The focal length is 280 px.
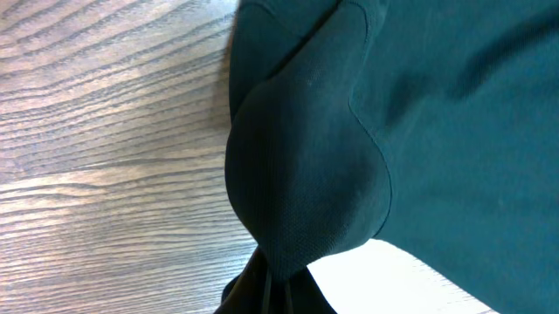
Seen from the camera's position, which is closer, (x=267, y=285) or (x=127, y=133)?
(x=267, y=285)

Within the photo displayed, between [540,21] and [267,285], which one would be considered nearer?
[267,285]

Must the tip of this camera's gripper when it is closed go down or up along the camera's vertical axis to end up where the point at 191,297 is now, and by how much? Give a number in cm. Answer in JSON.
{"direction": "down", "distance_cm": 6.9}

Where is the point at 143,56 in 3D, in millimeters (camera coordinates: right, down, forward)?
(-77, -58, 159)

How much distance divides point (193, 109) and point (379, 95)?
0.114m

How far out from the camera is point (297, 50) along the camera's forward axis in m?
0.164

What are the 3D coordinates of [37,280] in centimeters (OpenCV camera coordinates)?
(-16.8, 8.5, 19.4)

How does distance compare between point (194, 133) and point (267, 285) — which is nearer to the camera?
point (267, 285)

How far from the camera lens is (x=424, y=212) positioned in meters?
0.198

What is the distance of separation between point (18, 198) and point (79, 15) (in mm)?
120

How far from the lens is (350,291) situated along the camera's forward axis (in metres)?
0.215

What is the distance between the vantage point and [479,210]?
0.202 m

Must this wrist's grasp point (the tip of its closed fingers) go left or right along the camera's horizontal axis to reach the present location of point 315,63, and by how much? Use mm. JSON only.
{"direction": "right", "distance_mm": 21}

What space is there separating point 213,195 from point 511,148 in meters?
0.203

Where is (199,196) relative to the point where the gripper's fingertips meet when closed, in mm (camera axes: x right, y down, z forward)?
(-52, -8, 90)

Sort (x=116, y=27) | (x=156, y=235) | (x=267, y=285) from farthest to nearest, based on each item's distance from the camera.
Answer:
(x=156, y=235)
(x=116, y=27)
(x=267, y=285)

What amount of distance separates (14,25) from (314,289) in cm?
20.0

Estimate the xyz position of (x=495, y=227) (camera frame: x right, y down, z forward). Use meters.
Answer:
(0.159, 0.051, 0.208)

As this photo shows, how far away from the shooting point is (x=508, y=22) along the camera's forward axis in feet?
0.549

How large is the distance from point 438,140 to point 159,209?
0.189m

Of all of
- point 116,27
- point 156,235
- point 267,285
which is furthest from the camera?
point 156,235

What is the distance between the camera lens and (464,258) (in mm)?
213

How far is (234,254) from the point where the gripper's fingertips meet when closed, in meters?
0.114

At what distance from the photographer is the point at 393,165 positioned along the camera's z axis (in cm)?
18.6

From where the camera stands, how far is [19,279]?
0.193 meters

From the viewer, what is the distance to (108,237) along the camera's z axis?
18.9 centimetres
